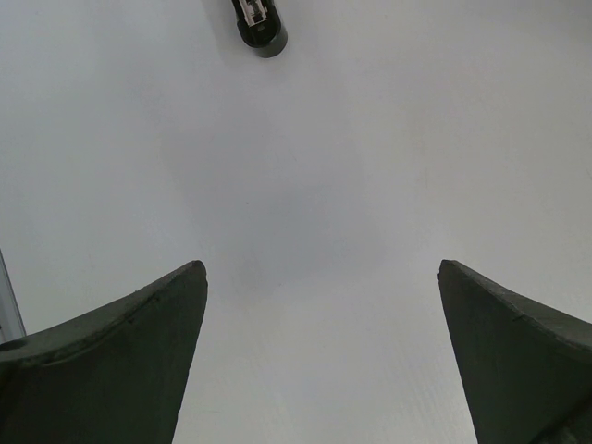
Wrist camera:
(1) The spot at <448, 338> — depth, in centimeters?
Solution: About 23.7cm
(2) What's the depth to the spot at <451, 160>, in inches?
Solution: About 9.7in
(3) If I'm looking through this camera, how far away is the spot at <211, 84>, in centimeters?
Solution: About 29.1cm
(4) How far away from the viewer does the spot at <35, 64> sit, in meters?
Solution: About 0.327m
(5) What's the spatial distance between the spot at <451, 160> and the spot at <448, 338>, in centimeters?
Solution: About 11.1cm
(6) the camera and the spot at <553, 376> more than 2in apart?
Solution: Yes
